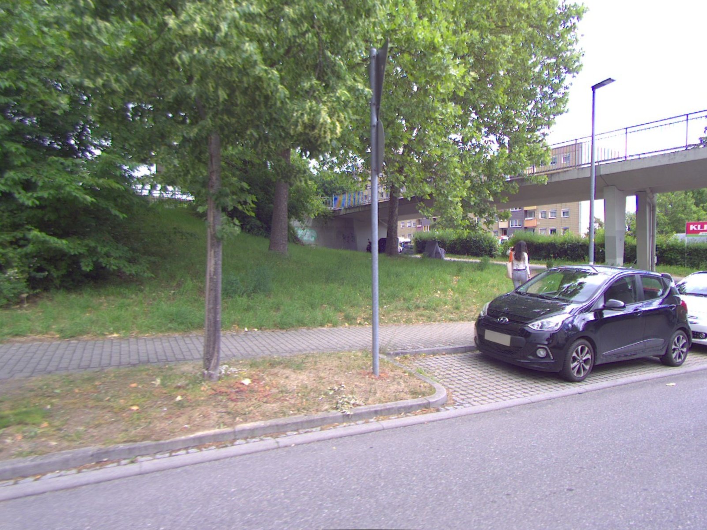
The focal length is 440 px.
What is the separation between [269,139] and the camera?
13.6ft

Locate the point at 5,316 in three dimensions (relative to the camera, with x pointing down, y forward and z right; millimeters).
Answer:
(736, 6596, -5106)

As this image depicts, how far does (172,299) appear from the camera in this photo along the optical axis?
8.10 metres

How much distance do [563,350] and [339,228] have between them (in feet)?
96.7

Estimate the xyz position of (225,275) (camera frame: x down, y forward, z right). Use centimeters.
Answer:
(22, 938, -273)

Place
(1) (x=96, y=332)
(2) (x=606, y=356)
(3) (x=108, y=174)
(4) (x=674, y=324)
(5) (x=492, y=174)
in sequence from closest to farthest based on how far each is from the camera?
(2) (x=606, y=356) → (1) (x=96, y=332) → (4) (x=674, y=324) → (3) (x=108, y=174) → (5) (x=492, y=174)

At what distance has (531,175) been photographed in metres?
16.5

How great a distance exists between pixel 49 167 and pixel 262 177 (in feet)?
47.6

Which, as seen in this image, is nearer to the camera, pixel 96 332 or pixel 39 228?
pixel 96 332

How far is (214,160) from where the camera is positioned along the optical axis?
177 inches

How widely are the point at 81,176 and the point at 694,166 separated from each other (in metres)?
18.3

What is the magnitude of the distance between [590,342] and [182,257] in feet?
32.6

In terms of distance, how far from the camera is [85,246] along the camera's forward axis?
30.1 feet

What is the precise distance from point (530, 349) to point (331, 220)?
29058 millimetres

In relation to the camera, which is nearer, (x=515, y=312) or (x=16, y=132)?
(x=515, y=312)

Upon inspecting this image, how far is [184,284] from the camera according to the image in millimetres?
9750

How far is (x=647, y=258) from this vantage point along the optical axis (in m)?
19.5

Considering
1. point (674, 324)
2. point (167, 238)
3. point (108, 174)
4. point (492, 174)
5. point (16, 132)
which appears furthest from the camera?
point (492, 174)

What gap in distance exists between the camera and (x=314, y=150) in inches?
173

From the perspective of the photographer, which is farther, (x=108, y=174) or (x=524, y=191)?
(x=524, y=191)

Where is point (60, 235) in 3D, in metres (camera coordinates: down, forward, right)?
(-0.52, 8.34, -5.46)

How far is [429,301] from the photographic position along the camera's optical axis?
10181 mm

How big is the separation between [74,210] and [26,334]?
359 centimetres
